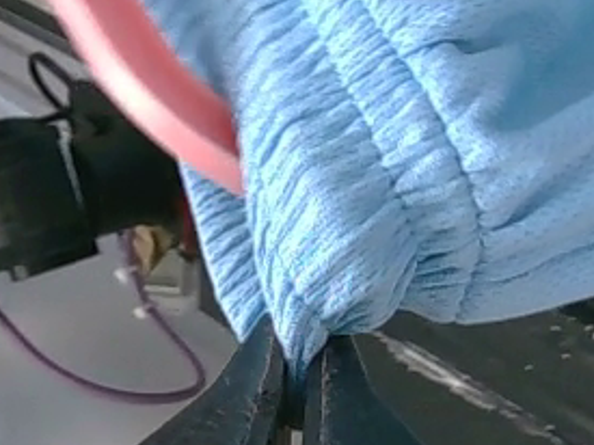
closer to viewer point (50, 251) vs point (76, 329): point (50, 251)
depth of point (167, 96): 14.9 centimetres
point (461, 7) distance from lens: 14.1 centimetres
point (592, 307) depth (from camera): 37.4 centimetres
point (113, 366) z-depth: 68.7 centimetres
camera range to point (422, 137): 13.2 centimetres
